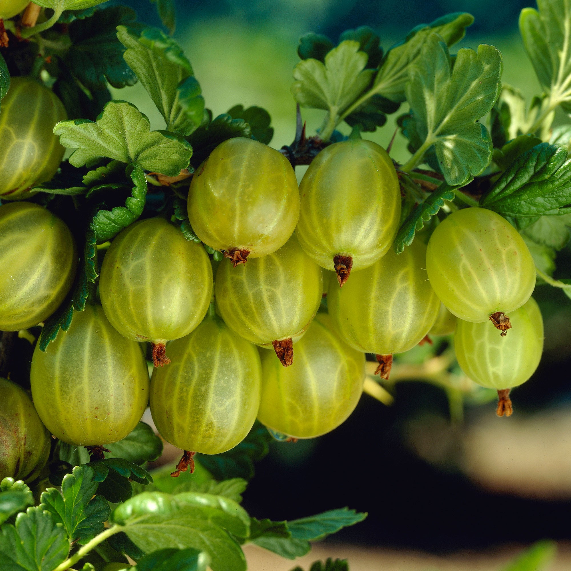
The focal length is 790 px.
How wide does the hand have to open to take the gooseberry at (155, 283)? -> about 1.9 cm
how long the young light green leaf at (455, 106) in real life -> about 2.6 cm
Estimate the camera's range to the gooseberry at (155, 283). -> about 13.0 cm
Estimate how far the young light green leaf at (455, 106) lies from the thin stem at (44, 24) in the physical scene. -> about 7.5 cm
